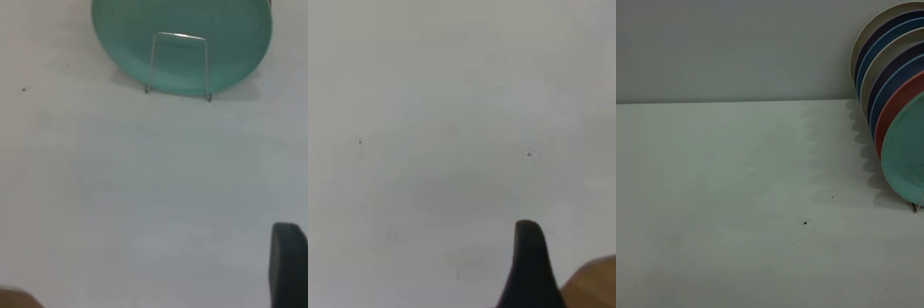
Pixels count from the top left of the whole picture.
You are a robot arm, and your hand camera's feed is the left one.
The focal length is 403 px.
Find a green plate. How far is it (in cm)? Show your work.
Location: (177, 13)
Edge pixels: (101, 45), (268, 45)
Apparent span = 268 - 101 = 167 px
Actual span ≈ 20.8 cm
Depth = focal length · actual span / apparent span = 403 · 20.8 / 167 = 50.2 cm
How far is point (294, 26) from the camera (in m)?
0.616
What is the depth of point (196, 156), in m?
0.490
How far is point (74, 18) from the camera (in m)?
0.597
